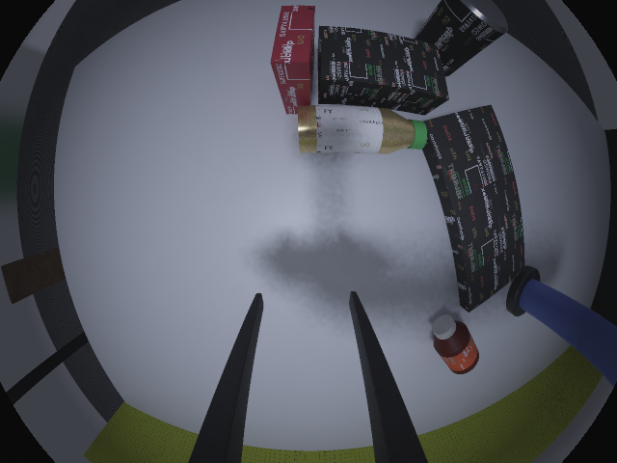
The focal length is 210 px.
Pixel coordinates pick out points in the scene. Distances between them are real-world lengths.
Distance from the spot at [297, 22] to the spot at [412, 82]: 110 mm
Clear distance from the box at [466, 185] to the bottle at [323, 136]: 4 mm
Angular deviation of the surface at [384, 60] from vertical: 90 deg
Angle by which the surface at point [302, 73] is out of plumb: 0 deg
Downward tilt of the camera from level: 80 deg
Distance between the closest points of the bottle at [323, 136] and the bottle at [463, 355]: 199 mm
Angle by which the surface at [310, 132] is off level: 25 deg
